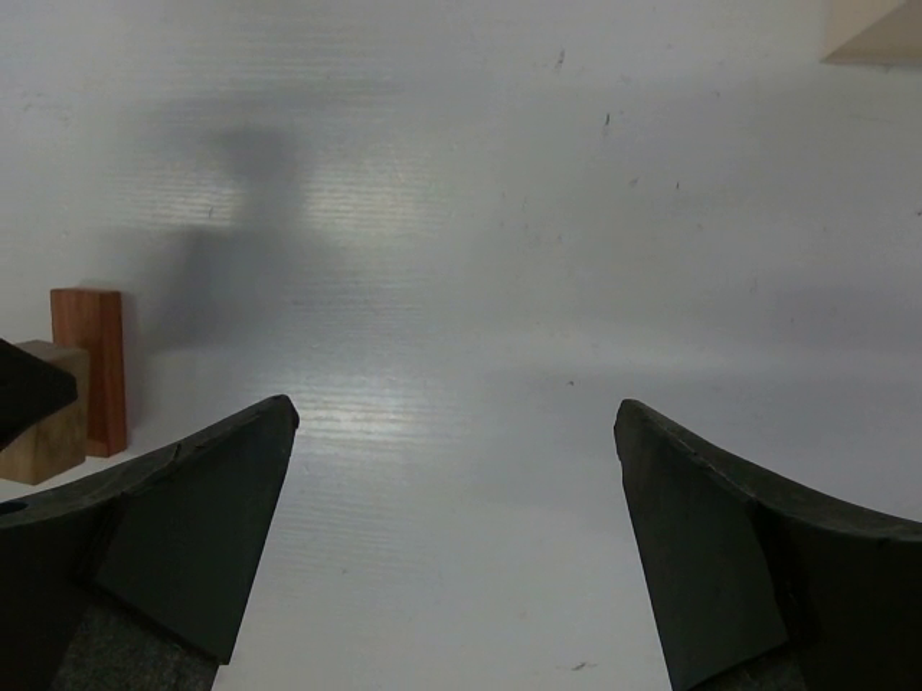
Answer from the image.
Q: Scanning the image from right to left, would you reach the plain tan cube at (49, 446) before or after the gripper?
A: after
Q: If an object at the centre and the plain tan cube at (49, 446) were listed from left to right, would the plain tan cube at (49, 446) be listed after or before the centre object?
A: before
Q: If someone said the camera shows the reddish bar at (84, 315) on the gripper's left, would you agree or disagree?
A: agree
